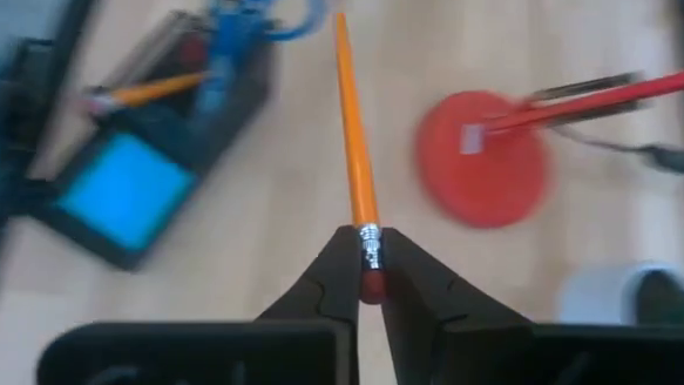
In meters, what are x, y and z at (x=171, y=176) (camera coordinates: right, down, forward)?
(-0.146, -0.014, 0.327)

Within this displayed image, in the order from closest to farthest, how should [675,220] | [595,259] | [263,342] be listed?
[263,342] → [595,259] → [675,220]

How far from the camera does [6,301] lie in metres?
0.284

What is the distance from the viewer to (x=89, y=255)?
305 millimetres

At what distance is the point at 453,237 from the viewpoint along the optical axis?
38.9cm

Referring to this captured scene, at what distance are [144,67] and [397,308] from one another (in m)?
0.345

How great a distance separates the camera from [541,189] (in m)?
0.401

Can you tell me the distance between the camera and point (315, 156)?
0.372m

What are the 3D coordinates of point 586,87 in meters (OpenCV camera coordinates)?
(0.205, -0.088, 0.322)

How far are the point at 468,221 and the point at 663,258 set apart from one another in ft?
0.877

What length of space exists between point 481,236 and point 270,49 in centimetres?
27.2

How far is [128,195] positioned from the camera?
0.316 m

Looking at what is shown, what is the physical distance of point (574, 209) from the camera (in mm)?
436

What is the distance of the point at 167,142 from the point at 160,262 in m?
0.099

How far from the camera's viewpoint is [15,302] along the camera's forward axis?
28.5 cm

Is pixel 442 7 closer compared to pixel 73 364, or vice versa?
pixel 73 364

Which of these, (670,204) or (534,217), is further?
(670,204)

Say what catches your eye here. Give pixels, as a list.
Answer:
- black mesh organizer (139, 152)
